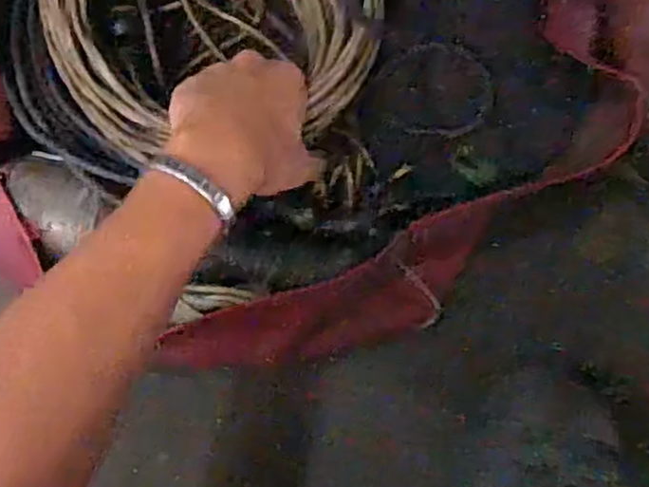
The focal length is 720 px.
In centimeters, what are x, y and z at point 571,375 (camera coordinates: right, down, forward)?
(12.4, 6.7, 39.7)

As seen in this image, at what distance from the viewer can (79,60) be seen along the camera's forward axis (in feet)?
1.548

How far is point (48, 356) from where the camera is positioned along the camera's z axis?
28.4cm

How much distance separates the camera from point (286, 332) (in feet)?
1.571

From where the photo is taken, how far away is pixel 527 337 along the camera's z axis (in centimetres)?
41.7

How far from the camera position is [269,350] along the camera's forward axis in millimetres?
476

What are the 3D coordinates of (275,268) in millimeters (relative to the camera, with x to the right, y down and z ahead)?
(-35, 16, 488)

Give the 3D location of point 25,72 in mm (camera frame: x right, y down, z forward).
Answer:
(-224, -128, 509)

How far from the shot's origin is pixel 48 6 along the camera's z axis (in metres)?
0.477

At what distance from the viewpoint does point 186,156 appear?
371mm

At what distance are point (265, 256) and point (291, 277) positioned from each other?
0.075 ft

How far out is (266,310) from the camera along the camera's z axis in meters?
0.484

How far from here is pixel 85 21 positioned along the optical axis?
0.478 metres
